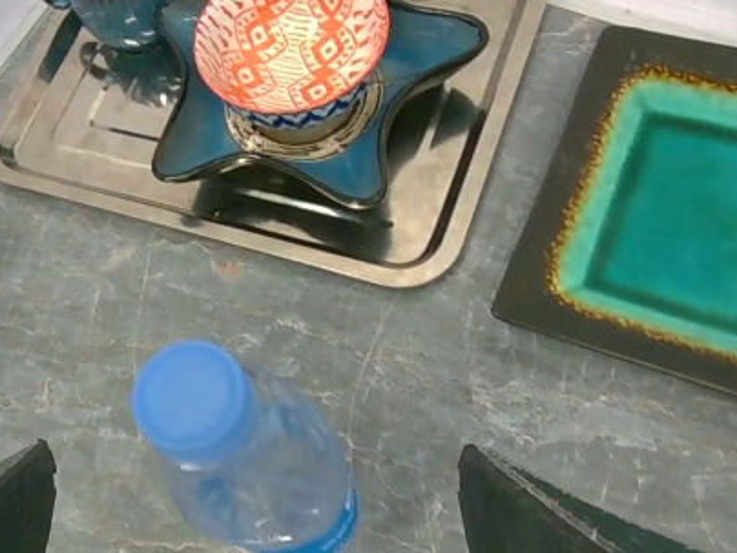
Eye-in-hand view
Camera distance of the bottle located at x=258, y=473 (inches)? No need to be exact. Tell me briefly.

The bottle located at x=258, y=473 is at a depth of 9 inches.

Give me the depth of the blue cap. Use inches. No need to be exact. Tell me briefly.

The distance between the lens and the blue cap is 8 inches.

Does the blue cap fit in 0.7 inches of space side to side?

no

